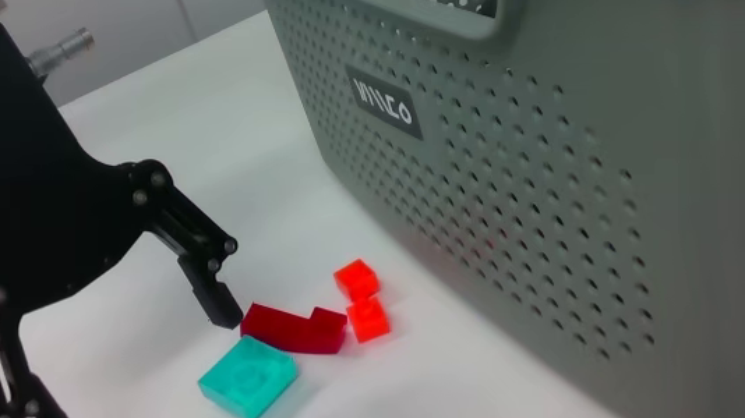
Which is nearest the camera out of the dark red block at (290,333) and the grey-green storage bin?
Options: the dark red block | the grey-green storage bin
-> the grey-green storage bin
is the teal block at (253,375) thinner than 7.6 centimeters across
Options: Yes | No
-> Yes
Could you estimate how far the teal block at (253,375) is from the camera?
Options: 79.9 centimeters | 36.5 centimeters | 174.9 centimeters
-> 36.5 centimeters
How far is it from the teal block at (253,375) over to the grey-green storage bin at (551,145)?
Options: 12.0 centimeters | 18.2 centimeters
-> 18.2 centimeters
